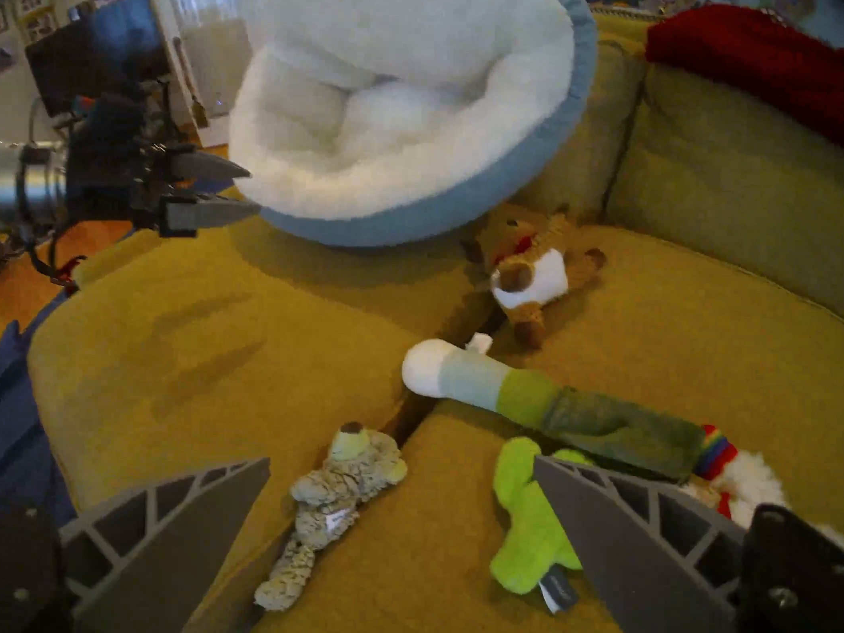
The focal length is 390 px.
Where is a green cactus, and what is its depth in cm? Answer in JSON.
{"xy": [523, 524], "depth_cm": 23.6}
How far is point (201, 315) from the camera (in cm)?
45.2
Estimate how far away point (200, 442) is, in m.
0.34
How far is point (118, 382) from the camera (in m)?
0.40
